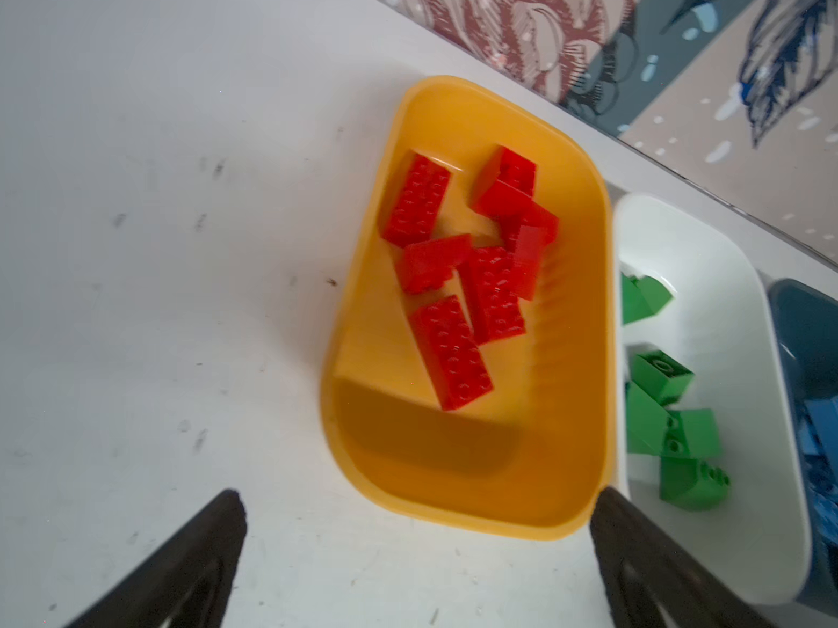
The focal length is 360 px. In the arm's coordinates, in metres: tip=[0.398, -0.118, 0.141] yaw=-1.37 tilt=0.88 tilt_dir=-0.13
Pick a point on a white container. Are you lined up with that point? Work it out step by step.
White container: pixel (749, 539)
Going straight down, the gripper lands at: (356, 483)
Gap right in the picture: about 0.285 m
Gap up in the picture: about -0.048 m
Picture right, in the arm's axes = (cos(yaw), sin(yaw)) = (cos(-1.37), sin(-1.37)) = (0.199, -0.980)
Picture up, in the arm's axes = (-sin(yaw), cos(yaw)) = (0.980, 0.199)
Move = gap right * picture right + gap up * picture up = 0.285 * (0.199, -0.980) + (-0.048) * (0.980, 0.199) = (0.010, -0.289) m
Target = tip + move = (0.398, -0.118) + (0.010, -0.289) = (0.408, -0.407) m
Distance to move = sqrt(0.010^2 + (-0.289)^2) = 0.289 m
Lined up (within 0.02 m)? 0.289 >= 0.02, so no
